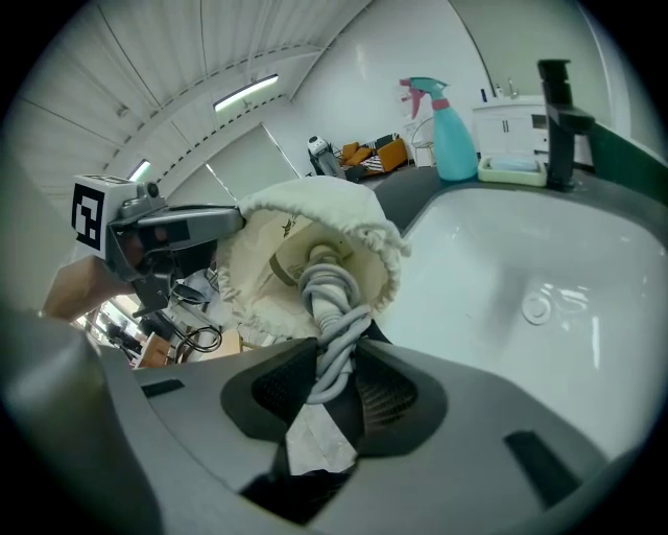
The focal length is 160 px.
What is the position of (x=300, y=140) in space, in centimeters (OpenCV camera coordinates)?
(-98.6, -336.4, 358.6)

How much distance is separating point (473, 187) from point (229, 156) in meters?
4.754

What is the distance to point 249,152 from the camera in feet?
10.525

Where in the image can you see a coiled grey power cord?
(336, 315)

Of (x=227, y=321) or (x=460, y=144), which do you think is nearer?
(x=460, y=144)

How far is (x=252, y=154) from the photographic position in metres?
3.255

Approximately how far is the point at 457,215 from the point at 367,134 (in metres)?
3.560

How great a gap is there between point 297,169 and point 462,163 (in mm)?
4618

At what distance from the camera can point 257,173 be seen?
3.510 metres

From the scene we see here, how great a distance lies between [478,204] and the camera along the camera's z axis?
0.194 metres

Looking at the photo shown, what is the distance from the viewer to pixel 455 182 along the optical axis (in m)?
0.237

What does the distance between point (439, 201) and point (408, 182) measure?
120mm

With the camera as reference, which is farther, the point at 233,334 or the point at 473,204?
the point at 233,334

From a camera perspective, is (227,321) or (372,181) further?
(372,181)

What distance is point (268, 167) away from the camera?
141.12 inches

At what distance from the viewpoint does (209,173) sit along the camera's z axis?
292.3 centimetres

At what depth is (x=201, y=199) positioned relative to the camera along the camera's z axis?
119.55 inches

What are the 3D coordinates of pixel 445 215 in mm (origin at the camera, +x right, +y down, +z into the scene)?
(181, -81, 227)

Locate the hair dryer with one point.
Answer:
[325,253]
